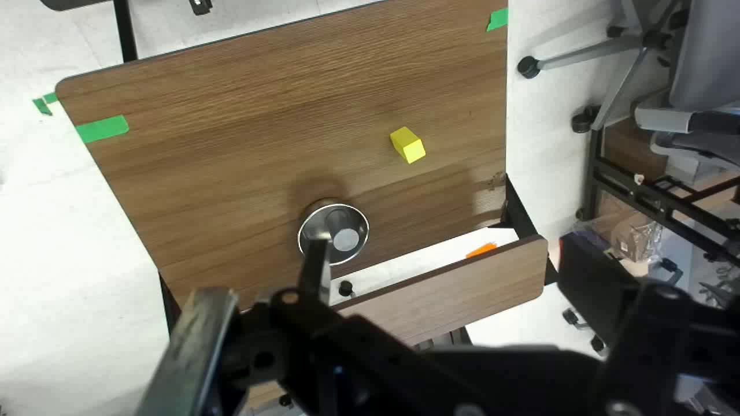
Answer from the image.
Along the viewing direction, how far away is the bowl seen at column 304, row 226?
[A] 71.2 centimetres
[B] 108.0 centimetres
A
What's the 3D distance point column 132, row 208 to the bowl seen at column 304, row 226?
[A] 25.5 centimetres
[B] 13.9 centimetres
A
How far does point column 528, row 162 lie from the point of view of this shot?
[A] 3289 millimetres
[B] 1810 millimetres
B
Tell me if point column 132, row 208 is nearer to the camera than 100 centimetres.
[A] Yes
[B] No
A
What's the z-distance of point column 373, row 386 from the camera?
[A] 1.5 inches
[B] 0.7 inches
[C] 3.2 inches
C
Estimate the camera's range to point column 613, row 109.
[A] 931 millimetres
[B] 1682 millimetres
B
